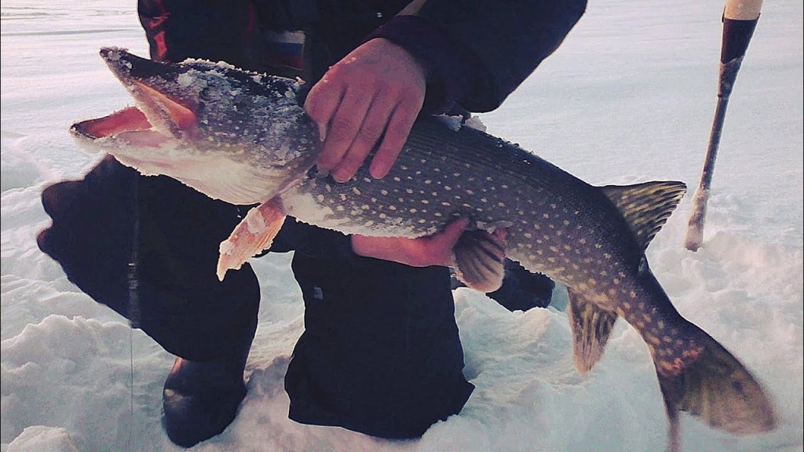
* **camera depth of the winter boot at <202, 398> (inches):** 31.4
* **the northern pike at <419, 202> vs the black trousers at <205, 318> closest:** northern pike
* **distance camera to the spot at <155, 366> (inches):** 35.0
